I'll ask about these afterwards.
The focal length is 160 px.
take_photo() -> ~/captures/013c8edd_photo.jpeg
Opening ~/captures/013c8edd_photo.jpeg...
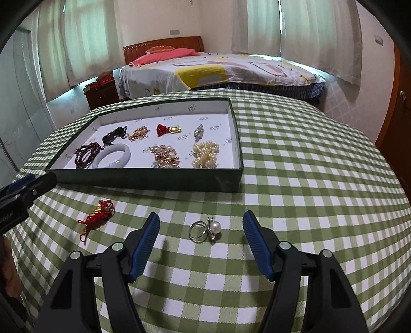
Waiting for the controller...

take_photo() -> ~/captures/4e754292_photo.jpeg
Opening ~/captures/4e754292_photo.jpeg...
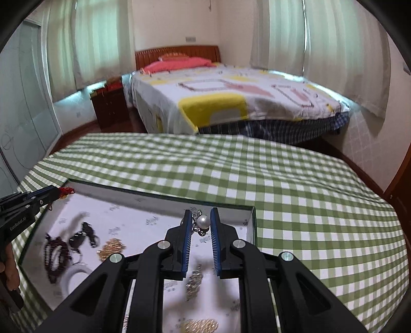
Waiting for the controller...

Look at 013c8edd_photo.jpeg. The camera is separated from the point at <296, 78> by 79.7 cm.
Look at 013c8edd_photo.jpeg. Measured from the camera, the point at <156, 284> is 10.6 cm away.
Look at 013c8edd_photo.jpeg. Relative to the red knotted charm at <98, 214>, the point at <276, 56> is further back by 105.3 cm.
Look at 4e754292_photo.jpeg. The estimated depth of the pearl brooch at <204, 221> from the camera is 13.1 cm.
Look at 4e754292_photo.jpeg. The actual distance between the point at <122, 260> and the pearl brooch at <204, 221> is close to 8.3 cm.
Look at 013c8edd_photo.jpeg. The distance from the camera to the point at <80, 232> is 14.0 cm.
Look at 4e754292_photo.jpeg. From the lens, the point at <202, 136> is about 39.7 cm away.
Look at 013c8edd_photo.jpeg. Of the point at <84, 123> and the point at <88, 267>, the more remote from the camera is the point at <84, 123>.
